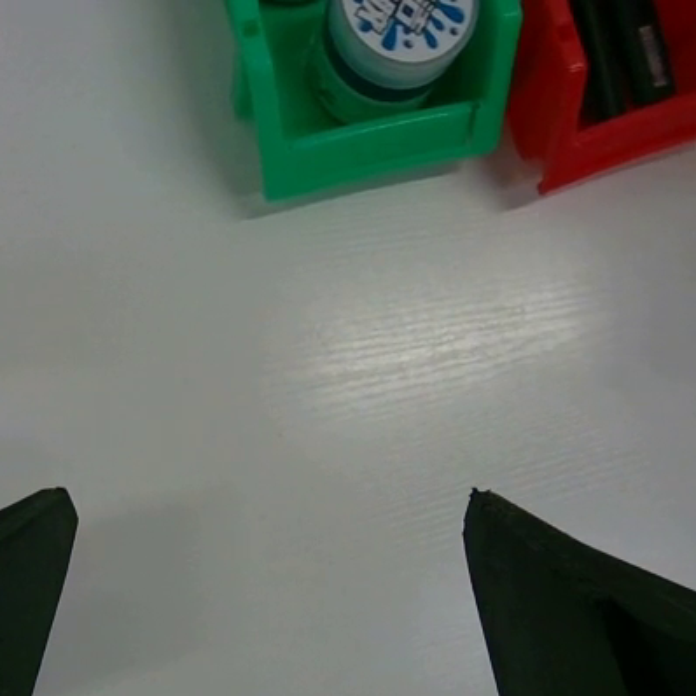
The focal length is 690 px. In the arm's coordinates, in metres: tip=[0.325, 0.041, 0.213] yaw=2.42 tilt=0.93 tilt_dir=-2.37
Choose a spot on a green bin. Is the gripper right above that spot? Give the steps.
Green bin: at (375, 158)
Spot straight below the gripper: (236, 478)
Gap right in the image ≈ 0.065 m
Gap up in the image ≈ 0.155 m
Image right, in the arm's axes = (cos(yaw), sin(yaw)) = (cos(2.42), sin(2.42)) = (-0.751, 0.661)
Image up, in the arm's axes = (-sin(yaw), cos(yaw)) = (-0.661, -0.751)
Move = gap right · image right + gap up · image up = 0.065 · (-0.751, 0.661) + 0.155 · (-0.661, -0.751) = (-0.151, -0.073) m
Target = tip + move = (0.325, 0.041) + (-0.151, -0.073) = (0.174, -0.032) m
Distance to move = √((-0.151)² + (-0.073)²) = 0.168 m
Lined up (within 0.02 m)? 0.168 ≥ 0.02, so no
